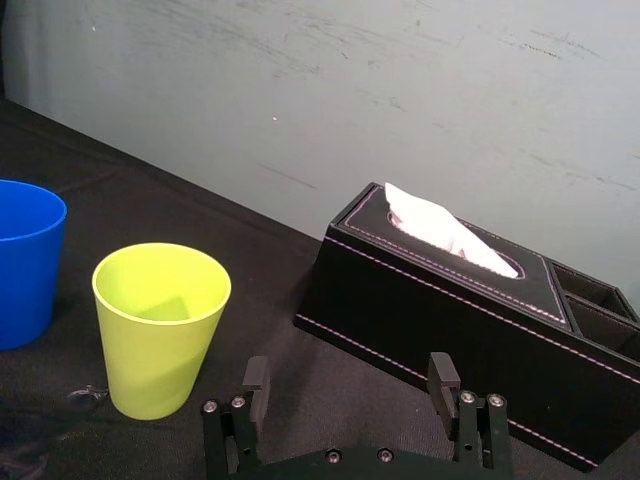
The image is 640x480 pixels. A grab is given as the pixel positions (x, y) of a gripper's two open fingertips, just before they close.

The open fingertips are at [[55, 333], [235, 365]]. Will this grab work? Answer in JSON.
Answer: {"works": true}

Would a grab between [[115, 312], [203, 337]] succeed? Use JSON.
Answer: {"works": false, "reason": "too_narrow"}

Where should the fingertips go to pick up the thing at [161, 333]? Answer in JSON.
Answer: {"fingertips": [[67, 316], [240, 327]]}

